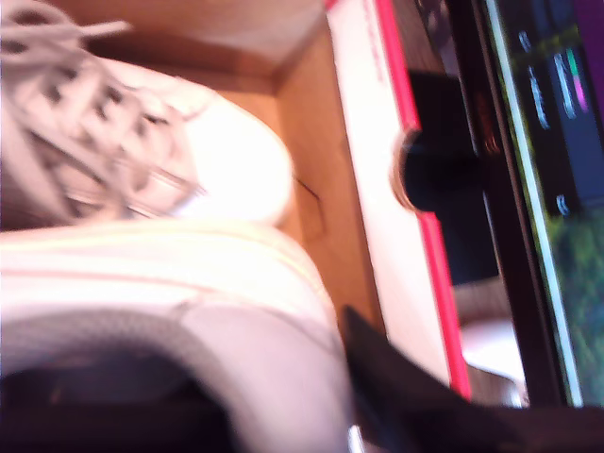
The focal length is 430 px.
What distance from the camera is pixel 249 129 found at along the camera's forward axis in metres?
0.230

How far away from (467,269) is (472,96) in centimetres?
17.9

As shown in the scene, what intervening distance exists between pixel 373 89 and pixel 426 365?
0.136 metres

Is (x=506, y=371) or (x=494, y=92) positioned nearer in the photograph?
(x=494, y=92)

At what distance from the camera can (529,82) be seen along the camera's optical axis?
213 millimetres

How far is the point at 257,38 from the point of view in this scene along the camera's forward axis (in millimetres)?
255

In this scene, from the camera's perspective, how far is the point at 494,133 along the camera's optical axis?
0.227m

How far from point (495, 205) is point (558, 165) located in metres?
0.035

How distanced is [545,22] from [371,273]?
14.8 cm

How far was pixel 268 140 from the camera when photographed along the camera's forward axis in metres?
0.236

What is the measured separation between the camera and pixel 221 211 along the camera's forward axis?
21.0 centimetres

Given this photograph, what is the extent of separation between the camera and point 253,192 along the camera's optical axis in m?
0.224

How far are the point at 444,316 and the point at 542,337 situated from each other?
6.7 centimetres

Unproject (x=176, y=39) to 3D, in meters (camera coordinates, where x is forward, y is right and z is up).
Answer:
(0.247, -0.075, 0.108)

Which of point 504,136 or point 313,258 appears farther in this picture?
point 313,258

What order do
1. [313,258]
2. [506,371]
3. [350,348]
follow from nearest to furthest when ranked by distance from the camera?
[350,348], [313,258], [506,371]

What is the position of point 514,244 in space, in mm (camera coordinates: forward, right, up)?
(223, 107, -10)

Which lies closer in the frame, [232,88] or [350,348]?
[350,348]

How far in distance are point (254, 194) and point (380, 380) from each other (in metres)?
0.150

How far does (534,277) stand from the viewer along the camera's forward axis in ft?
0.707

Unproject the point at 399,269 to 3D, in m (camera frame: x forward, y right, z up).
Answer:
(0.208, 0.045, -0.021)

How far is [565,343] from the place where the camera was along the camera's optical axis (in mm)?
209

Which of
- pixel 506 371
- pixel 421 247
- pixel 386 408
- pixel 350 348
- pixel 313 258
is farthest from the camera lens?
pixel 506 371
